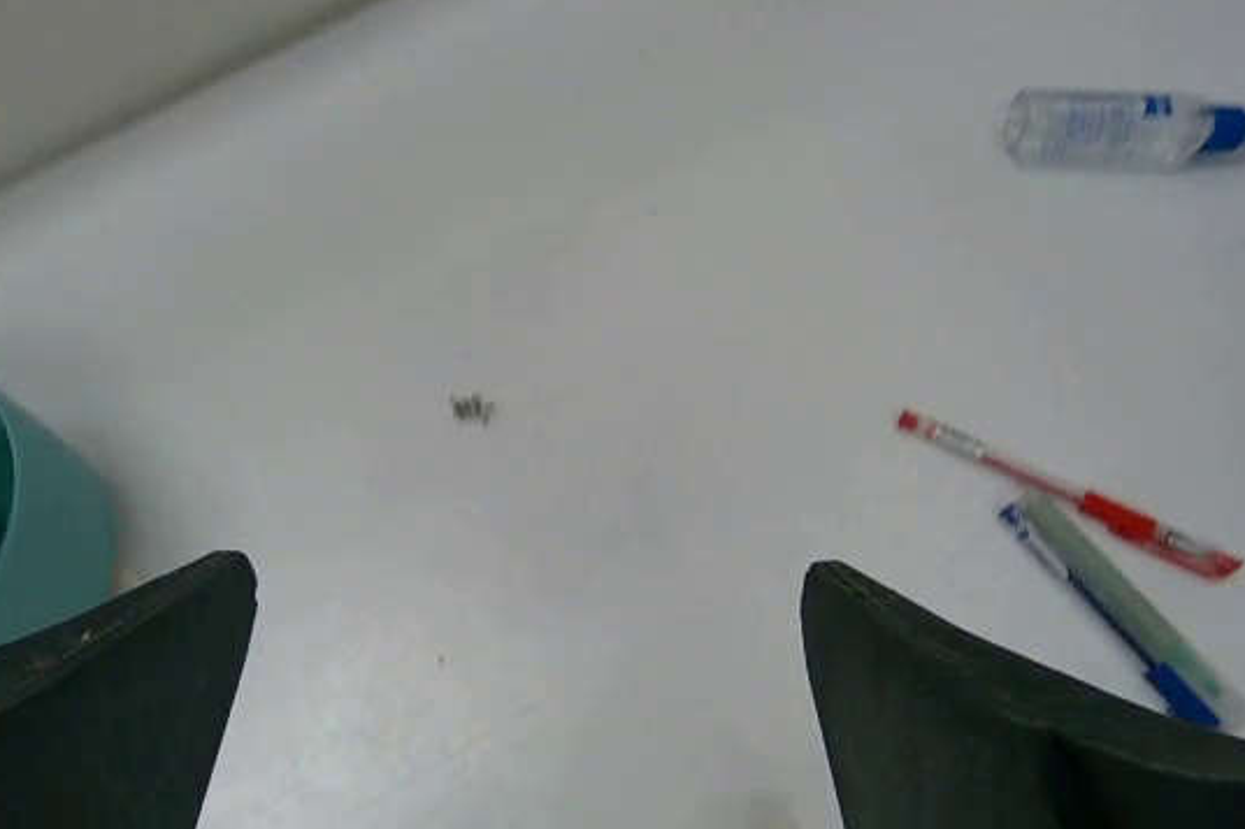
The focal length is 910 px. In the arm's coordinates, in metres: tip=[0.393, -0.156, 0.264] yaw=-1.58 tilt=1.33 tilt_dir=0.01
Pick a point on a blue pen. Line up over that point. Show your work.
Blue pen: at (1160, 672)
Where the gripper would land: (571, 769)
Offset right in the image ~ 0.238 m
Offset up in the image ~ 0.035 m
Image right, in the arm's axes = (cos(yaw), sin(yaw)) = (cos(-1.58), sin(-1.58)) = (-0.009, -1.000)
Image up, in the arm's axes = (-sin(yaw), cos(yaw)) = (1.000, -0.009)
Move = offset right * image right + offset up * image up = 0.238 * (-0.009, -1.000) + 0.035 * (1.000, -0.009) = (0.033, -0.238) m
Target = tip + move = (0.393, -0.156) + (0.033, -0.238) = (0.426, -0.394) m
Length of the move = sqrt(0.033**2 + (-0.238)**2) = 0.240 m
Lined up before the move (within 0.02 m)? 0.240 >= 0.02, so no
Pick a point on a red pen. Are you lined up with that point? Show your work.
Red pen: at (1125, 521)
Where the gripper would land: (571, 769)
Offset right in the image ~ 0.237 m
Offset up in the image ~ 0.099 m
Image right, in the arm's axes = (cos(yaw), sin(yaw)) = (cos(-1.58), sin(-1.58)) = (-0.009, -1.000)
Image up, in the arm's axes = (-sin(yaw), cos(yaw)) = (1.000, -0.009)
Move = offset right * image right + offset up * image up = 0.237 * (-0.009, -1.000) + 0.099 * (1.000, -0.009) = (0.097, -0.238) m
Target = tip + move = (0.393, -0.156) + (0.097, -0.238) = (0.490, -0.394) m
Length of the move = sqrt(0.097**2 + (-0.238)**2) = 0.257 m
Lined up (within 0.02 m)? 0.257 >= 0.02, so no
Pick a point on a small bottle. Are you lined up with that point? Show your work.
Small bottle: at (1058, 126)
Where the gripper would land: (571, 769)
Offset right in the image ~ 0.239 m
Offset up in the image ~ 0.294 m
Image right, in the arm's axes = (cos(yaw), sin(yaw)) = (cos(-1.58), sin(-1.58)) = (-0.009, -1.000)
Image up, in the arm's axes = (-sin(yaw), cos(yaw)) = (1.000, -0.009)
Move = offset right * image right + offset up * image up = 0.239 * (-0.009, -1.000) + 0.294 * (1.000, -0.009) = (0.292, -0.242) m
Target = tip + move = (0.393, -0.156) + (0.292, -0.242) = (0.685, -0.398) m
Length of the move = sqrt(0.292**2 + (-0.242)**2) = 0.379 m
Lined up (within 0.02 m)? 0.379 >= 0.02, so no
